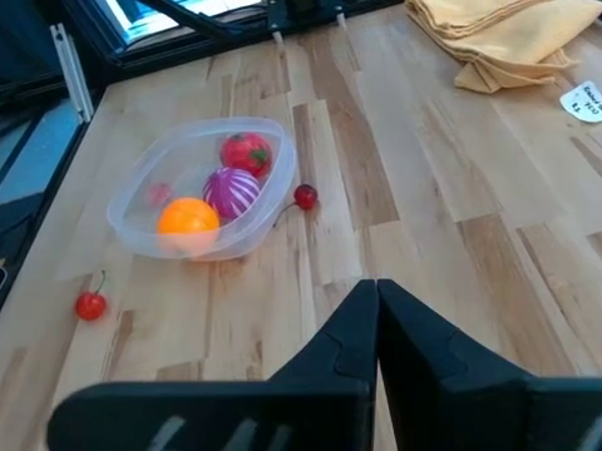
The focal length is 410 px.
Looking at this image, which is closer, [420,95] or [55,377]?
[55,377]

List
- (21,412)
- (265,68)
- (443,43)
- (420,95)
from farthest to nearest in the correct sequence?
(265,68) > (443,43) > (420,95) > (21,412)

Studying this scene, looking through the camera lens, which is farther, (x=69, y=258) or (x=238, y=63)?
(x=238, y=63)

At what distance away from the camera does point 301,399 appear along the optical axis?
3.5cm

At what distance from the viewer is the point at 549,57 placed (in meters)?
0.452

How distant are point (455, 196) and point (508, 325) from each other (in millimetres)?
133

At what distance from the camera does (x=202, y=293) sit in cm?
37.1

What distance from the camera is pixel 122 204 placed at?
0.408 meters

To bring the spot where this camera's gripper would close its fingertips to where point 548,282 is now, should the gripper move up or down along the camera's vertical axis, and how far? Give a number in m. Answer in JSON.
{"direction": "down", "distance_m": 0.024}

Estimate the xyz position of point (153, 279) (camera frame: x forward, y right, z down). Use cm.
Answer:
(39.8, -13.7, 5.1)

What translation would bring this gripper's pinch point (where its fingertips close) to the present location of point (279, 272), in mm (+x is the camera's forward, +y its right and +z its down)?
(256, -40, 22)

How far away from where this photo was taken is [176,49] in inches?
27.92

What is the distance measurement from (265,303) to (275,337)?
3.4 centimetres

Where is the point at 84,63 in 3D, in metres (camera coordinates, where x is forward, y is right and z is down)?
(0.690, -0.346, -0.261)

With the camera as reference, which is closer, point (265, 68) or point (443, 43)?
point (443, 43)

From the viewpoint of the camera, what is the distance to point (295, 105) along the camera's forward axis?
1.761 feet

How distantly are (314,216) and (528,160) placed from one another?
0.694 ft

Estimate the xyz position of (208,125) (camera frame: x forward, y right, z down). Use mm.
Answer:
(452, -98, -107)

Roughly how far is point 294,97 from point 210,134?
0.155m

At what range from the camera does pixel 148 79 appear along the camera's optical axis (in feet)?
2.298

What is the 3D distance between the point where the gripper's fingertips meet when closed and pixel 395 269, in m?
0.232

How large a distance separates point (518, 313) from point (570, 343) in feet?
0.121

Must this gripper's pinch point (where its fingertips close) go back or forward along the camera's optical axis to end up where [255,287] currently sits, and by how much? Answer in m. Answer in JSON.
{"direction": "forward", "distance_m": 0.252}

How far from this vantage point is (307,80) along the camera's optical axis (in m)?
0.570

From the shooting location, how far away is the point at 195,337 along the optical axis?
1.125 ft

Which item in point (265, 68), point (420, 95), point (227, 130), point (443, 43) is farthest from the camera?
point (265, 68)

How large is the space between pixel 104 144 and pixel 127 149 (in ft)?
0.160
